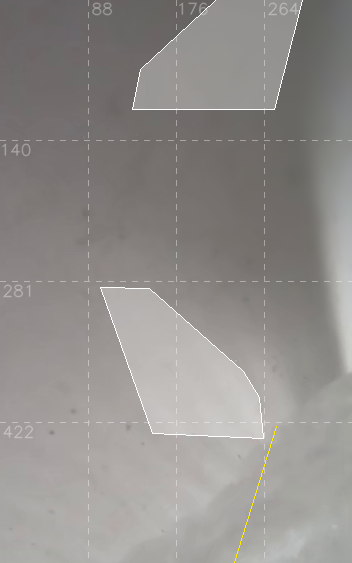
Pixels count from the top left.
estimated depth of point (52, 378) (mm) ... 82
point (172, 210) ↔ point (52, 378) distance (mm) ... 39
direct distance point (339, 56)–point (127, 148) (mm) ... 41
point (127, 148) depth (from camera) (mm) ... 75
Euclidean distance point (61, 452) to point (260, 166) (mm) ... 70
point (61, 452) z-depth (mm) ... 88
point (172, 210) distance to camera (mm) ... 82
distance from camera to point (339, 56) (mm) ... 87
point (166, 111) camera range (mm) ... 76
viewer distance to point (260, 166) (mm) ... 88
